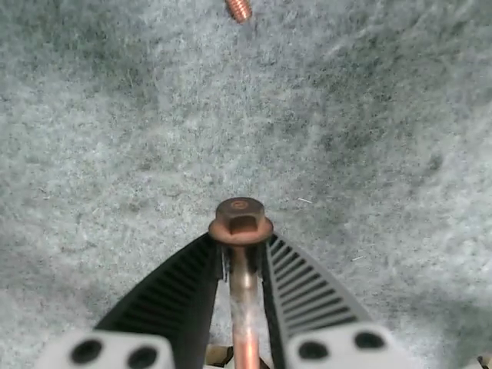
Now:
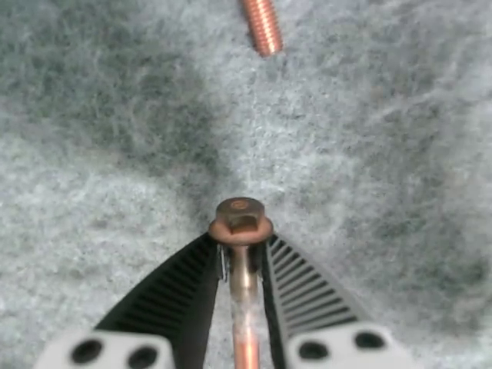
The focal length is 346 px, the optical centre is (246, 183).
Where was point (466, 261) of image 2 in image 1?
[422, 157]
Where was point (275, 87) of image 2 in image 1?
[252, 43]
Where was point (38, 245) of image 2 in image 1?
[104, 188]
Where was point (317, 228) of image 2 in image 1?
[302, 147]
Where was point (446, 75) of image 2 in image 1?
[376, 13]
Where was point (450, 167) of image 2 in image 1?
[394, 84]
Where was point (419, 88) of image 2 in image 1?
[358, 27]
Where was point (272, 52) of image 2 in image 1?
[245, 18]
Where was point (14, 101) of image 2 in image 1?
[75, 84]
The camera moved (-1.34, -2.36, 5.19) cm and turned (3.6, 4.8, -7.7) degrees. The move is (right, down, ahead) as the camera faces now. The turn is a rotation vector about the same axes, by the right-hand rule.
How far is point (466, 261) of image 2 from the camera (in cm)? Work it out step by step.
Same point in image 1: (422, 157)
Lens distortion: small
Corrected for the turn = (422, 157) rotated by (-3.6, -4.8, 7.7) degrees = (387, 200)
Parallax in x = 387 − 466 = -79 px
Pixels from centre = 387 − 246 = 141 px
Depth = (focal length × move right − pixels from centre × move ahead) ÷ parallax = (346 × (-1.34) − 141 × 5.19) ÷ (-79) = (-463.64 − 731.79) ÷ (-79) = -1195.43 ÷ (-79) = 15.1 cm
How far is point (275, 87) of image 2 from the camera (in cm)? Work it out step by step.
Same point in image 1: (252, 43)
Lens distortion: small
Corrected for the turn = (252, 43) rotated by (-3.6, -4.8, 7.7) degrees = (240, 68)
Parallax in x = 240 − 275 = -35 px
Pixels from centre = 240 − 246 = -6 px
Depth = (focal length × move right − pixels from centre × move ahead) ÷ parallax = (346 × (-1.34) − (-6) × 5.19) ÷ (-35) = (-463.64 − (-31.14)) ÷ (-35) = -432.5 ÷ (-35) = 12.4 cm
